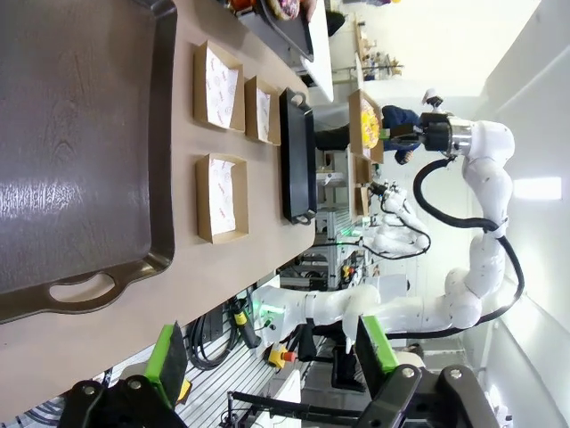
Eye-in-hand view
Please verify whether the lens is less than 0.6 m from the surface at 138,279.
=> yes
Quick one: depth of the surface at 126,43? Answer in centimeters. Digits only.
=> 33.0
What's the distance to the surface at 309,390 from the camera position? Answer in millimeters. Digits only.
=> 3655
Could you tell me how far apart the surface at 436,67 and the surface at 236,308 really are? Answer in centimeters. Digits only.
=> 424.0
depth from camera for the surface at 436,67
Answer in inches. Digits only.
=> 145.1
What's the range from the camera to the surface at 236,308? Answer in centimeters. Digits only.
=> 86.4
